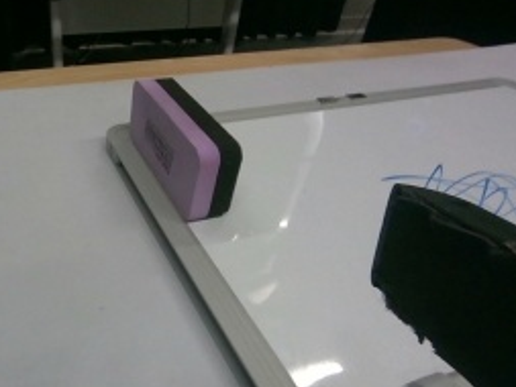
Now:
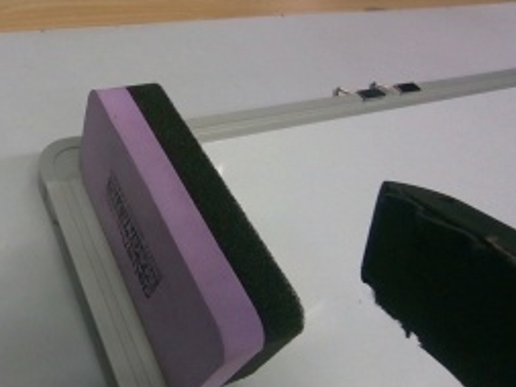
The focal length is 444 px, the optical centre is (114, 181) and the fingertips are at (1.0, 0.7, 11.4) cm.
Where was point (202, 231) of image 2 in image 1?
[191, 122]
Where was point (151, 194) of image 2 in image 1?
[166, 112]
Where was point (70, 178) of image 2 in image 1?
[125, 140]
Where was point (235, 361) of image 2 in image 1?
[207, 168]
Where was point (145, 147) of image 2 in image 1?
[164, 98]
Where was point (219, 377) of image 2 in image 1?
[203, 186]
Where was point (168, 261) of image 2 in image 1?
[174, 138]
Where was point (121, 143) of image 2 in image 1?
[151, 98]
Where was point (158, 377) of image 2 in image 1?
[176, 214]
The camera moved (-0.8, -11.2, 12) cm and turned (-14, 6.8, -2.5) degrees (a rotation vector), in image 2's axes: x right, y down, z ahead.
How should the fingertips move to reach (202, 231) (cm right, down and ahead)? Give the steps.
In image 1: (191, 122)
Lens distortion: small
Without the rotation = (191, 122) rotated by (14, -6.8, 2.5) degrees = (146, 10)
Parallax in y = 10 - 231 = -221 px
Pixels from centre = 10 - 181 = -171 px
Depth = (focal length · move down - pixels from centre · move ahead) / parallax = (444 · (-11.2) - (-171) · 12) / (-221) = (-4972.8 - (-2052)) / (-221) = -2920.8 / (-221) = 13.2 cm
Right of the camera = (x - centre x) · depth / focal length = (202 - 114) · 13.2 / 444 = 2.6 cm
Down from the camera = (y - centre y) · depth / focal length = (231 - 181) · 13.2 / 444 = 1.5 cm
From the fingertips = (right, down, depth) - fingertips = (2.6, 1.5, 13.2) - (1.0, 0.7, 11.4) = (1.6, 0.8, 1.8) cm
Is that point where the fingertips would close? no
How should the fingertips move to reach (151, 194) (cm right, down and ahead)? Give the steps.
In image 1: (166, 112)
Lens distortion: small
Without the rotation = (166, 112) rotated by (14, -6.8, 2.5) degrees = (120, -4)
Parallax in y = -4 - 194 = -198 px
Pixels from centre = -4 - 181 = -185 px
Depth = (focal length · move down - pixels from centre · move ahead) / parallax = (444 · (-11.2) - (-185) · 12) / (-198) = (-4972.8 - (-2220)) / (-198) = -2752.8 / (-198) = 13.9 cm
Right of the camera = (x - centre x) · depth / focal length = (151 - 114) · 13.9 / 444 = 1.2 cm
Down from the camera = (y - centre y) · depth / focal length = (194 - 181) · 13.9 / 444 = 0.4 cm
From the fingertips = (right, down, depth) - fingertips = (1.2, 0.4, 13.9) - (1.0, 0.7, 11.4) = (0.2, -0.3, 2.5) cm
Is that point where the fingertips would close? no
